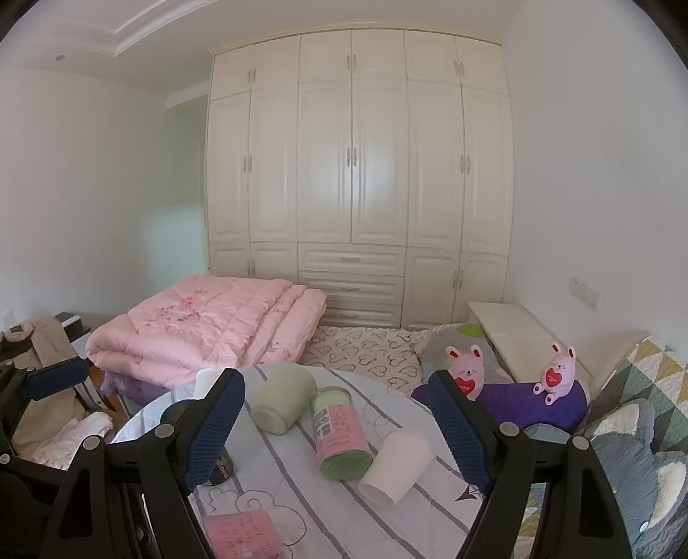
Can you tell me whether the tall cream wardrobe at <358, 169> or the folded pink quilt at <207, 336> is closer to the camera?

the folded pink quilt

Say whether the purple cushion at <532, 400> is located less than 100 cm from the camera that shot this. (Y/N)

Y

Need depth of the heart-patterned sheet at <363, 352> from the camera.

144 cm

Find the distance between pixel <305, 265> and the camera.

212 cm

